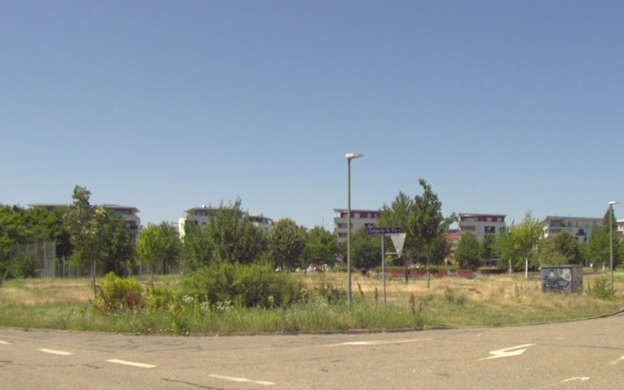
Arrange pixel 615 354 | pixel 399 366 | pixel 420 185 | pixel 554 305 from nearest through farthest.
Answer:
1. pixel 399 366
2. pixel 615 354
3. pixel 554 305
4. pixel 420 185

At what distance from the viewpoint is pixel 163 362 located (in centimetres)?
1265

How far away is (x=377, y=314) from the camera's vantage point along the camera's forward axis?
63.7ft

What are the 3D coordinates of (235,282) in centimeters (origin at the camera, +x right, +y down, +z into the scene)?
(-240, 268, 2036)

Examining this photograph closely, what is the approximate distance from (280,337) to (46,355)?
6.37 metres

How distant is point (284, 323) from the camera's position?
18159 mm

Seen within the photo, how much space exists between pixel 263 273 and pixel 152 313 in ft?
12.1

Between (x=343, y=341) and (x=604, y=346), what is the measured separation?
643 cm

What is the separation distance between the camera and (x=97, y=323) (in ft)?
64.7

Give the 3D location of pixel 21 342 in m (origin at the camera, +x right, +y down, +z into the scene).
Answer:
(-7.87, 3.87, 17.26)

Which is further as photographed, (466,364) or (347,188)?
(347,188)

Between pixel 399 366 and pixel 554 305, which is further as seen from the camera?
pixel 554 305

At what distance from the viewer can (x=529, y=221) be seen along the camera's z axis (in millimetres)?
63592

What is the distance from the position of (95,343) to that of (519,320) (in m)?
14.9

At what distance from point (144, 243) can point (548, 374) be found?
2724 inches

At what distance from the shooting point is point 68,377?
10768 millimetres

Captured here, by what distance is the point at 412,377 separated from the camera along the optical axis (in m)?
10.1

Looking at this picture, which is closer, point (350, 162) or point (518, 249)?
point (350, 162)

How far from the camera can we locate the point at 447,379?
32.8ft

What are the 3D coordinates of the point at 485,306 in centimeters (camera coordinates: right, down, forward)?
(845, 528, 3118)

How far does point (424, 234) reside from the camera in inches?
1524

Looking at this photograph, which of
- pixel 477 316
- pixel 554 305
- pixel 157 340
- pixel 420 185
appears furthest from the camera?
pixel 420 185

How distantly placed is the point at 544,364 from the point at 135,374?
7.21 m
